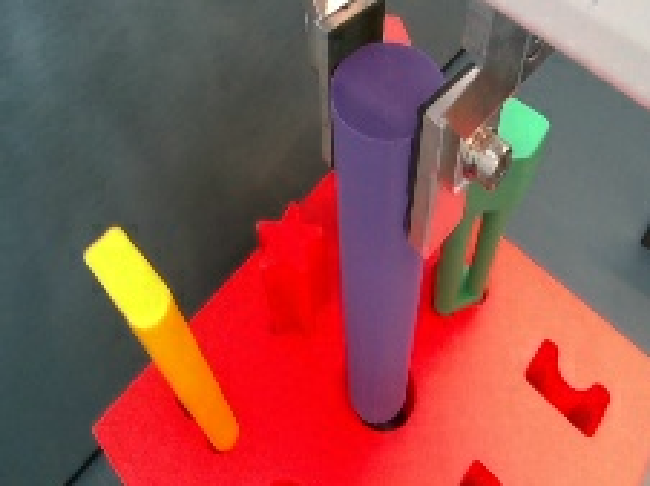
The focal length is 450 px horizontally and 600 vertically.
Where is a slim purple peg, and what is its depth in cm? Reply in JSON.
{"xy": [378, 96], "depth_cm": 12.8}
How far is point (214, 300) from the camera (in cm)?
27.5
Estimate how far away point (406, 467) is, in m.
0.232
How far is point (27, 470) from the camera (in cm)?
26.0
